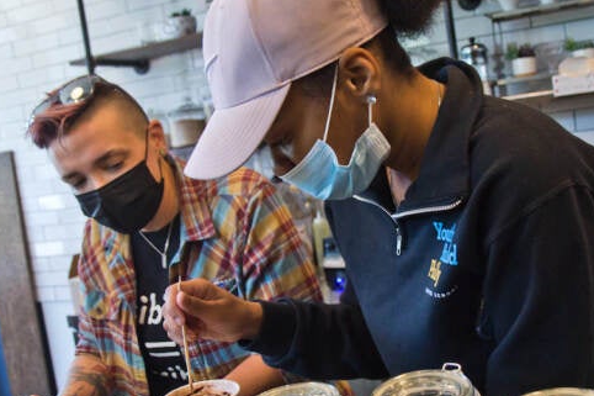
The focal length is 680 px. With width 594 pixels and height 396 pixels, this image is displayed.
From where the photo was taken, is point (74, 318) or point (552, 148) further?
point (74, 318)

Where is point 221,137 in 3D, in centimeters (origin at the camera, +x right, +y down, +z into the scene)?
(-13, -10, 117)

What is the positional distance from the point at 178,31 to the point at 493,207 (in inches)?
135

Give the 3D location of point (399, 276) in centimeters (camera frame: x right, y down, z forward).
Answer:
(20, 15, 132)

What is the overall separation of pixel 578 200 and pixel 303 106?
0.48m

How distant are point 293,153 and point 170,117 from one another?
10.2 feet

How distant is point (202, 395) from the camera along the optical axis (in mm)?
1111

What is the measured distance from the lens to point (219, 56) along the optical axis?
116cm

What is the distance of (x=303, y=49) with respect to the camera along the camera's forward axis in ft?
3.65

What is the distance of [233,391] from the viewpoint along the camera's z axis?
1.10 meters

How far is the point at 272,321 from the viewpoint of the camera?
1.38 metres

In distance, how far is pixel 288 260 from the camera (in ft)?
5.90

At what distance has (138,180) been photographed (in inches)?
74.5

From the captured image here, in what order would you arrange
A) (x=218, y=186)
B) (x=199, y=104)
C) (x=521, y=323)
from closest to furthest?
(x=521, y=323) < (x=218, y=186) < (x=199, y=104)

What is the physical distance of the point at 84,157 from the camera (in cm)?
186

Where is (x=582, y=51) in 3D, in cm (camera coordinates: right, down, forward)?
(139, -71, 321)

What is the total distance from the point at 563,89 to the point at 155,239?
2.12m

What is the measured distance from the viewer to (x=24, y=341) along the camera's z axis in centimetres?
513

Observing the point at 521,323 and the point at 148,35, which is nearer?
the point at 521,323

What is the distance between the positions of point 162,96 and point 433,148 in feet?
12.1

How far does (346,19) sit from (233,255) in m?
0.88

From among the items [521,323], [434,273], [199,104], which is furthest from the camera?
[199,104]

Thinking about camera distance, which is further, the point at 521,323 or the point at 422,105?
the point at 422,105
